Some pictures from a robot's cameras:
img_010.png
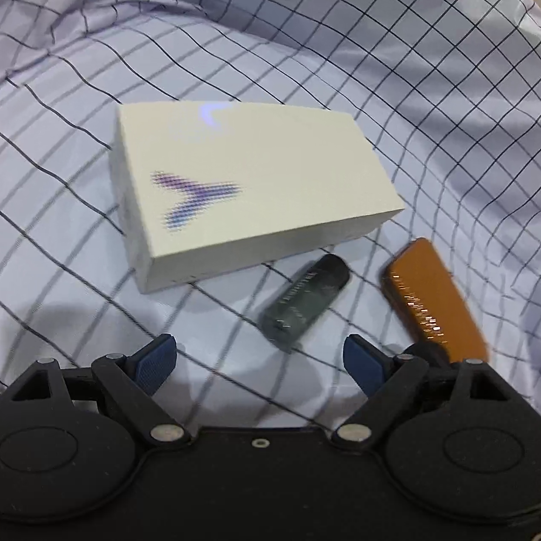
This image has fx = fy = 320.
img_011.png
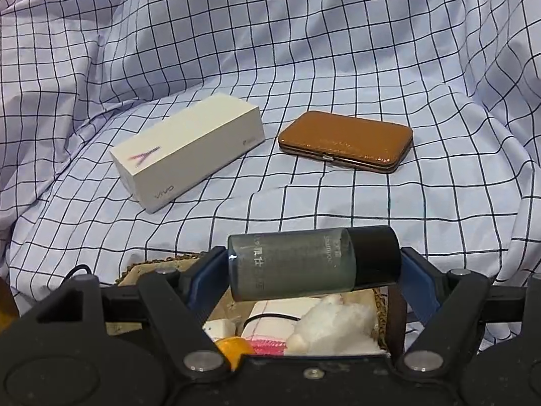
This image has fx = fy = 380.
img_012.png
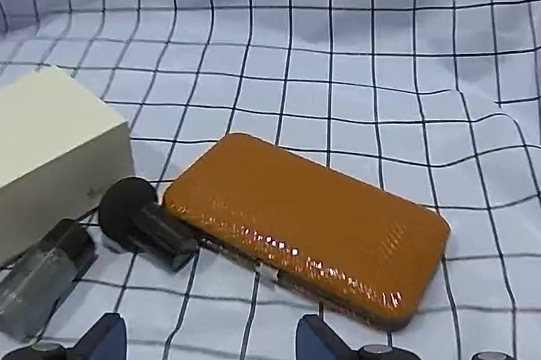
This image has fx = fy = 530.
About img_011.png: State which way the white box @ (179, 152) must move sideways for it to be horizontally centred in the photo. right
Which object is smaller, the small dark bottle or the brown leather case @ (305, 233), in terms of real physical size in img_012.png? the small dark bottle
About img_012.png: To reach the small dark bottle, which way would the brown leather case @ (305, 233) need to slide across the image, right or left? left
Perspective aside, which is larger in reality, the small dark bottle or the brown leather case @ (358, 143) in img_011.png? the brown leather case
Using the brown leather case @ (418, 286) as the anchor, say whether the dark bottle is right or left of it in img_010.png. left
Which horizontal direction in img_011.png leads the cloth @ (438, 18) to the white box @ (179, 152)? left
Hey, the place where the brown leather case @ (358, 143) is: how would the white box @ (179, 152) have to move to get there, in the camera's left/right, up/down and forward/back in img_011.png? right by 7.8 in, up by 0.4 in and forward by 1.0 in
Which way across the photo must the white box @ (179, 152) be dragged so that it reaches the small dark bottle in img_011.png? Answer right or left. right
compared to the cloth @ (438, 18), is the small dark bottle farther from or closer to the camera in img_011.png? closer
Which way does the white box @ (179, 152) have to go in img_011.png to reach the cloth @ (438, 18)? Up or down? up
